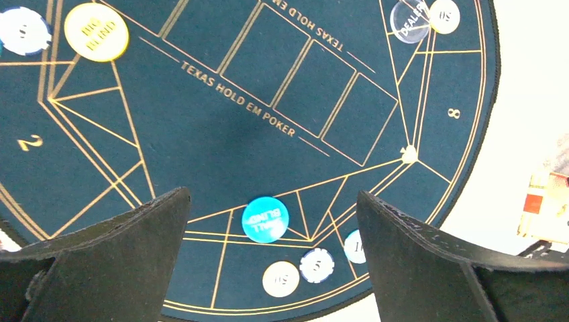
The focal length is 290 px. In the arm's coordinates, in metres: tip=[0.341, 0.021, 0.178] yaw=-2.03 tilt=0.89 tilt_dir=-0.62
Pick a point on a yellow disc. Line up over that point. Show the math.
Yellow disc: at (96, 31)
Where the gripper would land: (248, 176)
Offset right in the picture ≈ -0.141 m
Offset up in the picture ≈ 0.133 m
Picture right, in the arm's axes = (cos(yaw), sin(yaw)) = (cos(-2.03), sin(-2.03)) = (-0.443, -0.896)
Picture up, in the arm's axes = (-sin(yaw), cos(yaw)) = (0.896, -0.443)
Move = offset right × picture right + offset up × picture up = -0.141 × (-0.443, -0.896) + 0.133 × (0.896, -0.443) = (0.182, 0.067) m
Target = tip + move = (0.341, 0.021) + (0.182, 0.067) = (0.523, 0.088) m
Length of the move = √(0.182² + 0.067²) = 0.194 m
Already lined up (within 0.02 m)? 0.194 ≥ 0.02, so no
